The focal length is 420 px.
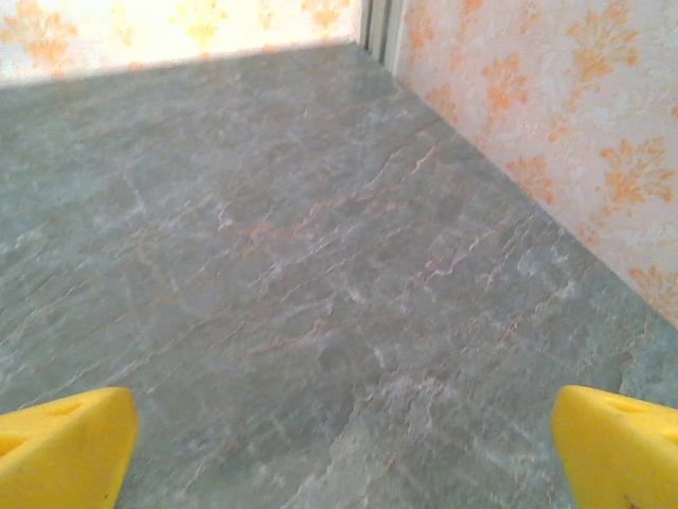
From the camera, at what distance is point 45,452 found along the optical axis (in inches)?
2.64

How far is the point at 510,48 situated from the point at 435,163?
0.125 m

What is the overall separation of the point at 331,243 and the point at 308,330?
6.7cm

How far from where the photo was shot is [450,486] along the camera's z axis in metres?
0.181

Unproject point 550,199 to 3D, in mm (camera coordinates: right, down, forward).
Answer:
(181, -45, 360)

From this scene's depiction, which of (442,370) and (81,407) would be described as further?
(442,370)

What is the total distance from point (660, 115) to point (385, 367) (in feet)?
0.794

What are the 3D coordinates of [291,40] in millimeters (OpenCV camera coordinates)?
(-60, -244, 479)

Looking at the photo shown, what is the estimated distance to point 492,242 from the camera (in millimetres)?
284

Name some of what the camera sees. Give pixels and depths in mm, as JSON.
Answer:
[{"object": "side wall", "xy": [550, 138], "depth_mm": 345}]

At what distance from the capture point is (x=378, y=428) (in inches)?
7.70

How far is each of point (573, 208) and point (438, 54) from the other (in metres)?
0.219

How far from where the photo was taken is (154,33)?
41.3 centimetres

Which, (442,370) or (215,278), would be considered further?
(215,278)

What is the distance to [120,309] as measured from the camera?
0.229 m

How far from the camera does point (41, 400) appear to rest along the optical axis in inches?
7.64

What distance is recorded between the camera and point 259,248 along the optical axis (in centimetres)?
26.6

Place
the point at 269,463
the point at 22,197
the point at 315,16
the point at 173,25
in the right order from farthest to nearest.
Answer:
1. the point at 315,16
2. the point at 173,25
3. the point at 22,197
4. the point at 269,463
